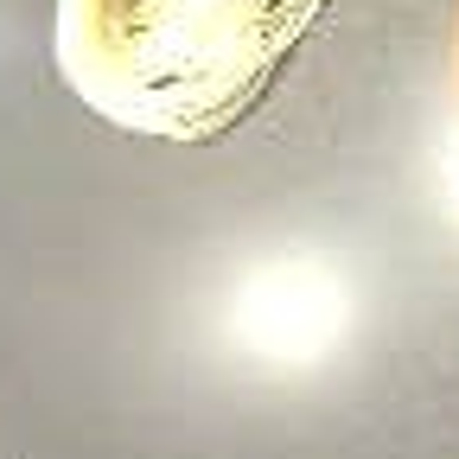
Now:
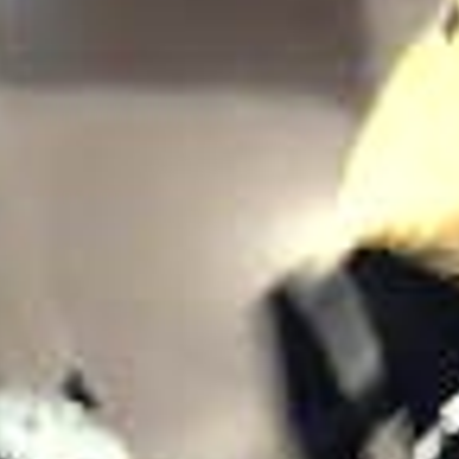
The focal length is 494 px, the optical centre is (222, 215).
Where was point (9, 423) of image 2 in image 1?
out of view
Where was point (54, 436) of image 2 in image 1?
out of view
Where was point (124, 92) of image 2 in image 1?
out of view
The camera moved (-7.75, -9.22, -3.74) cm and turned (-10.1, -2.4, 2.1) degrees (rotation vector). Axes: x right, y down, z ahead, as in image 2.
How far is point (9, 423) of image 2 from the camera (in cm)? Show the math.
Match in image 1: out of view, so can't triangulate
Depth by eye ≈ 53.5 cm
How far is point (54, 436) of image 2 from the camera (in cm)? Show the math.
Match in image 1: out of view, so can't triangulate
Depth by eye ≈ 50.7 cm
